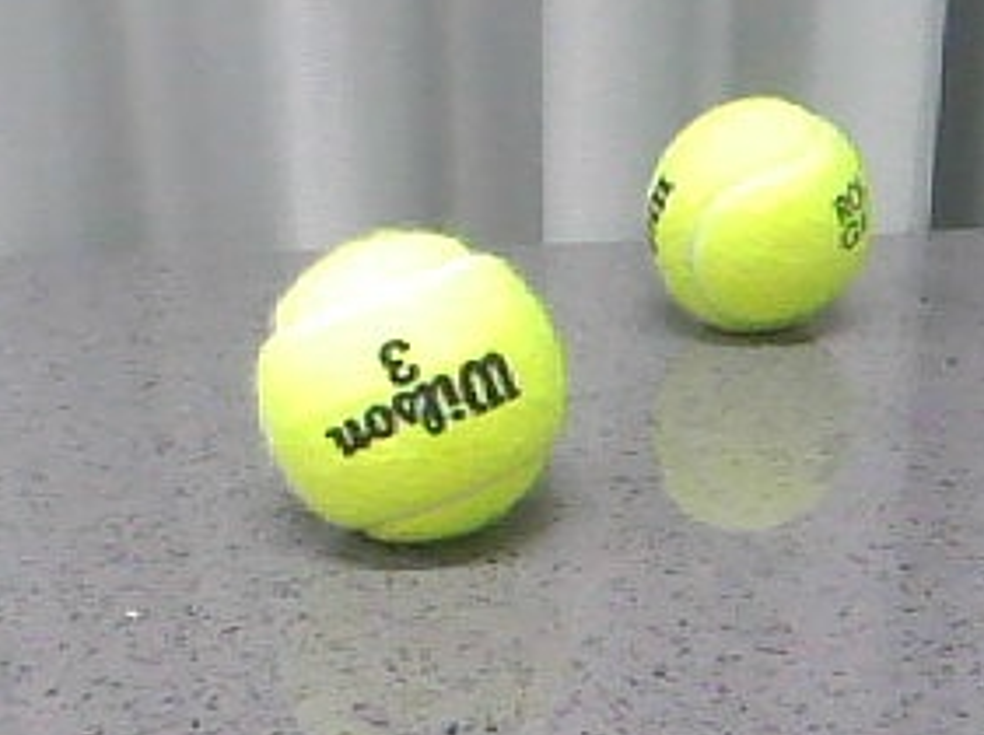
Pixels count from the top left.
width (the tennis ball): 6.5 cm
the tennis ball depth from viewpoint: 34.8 cm
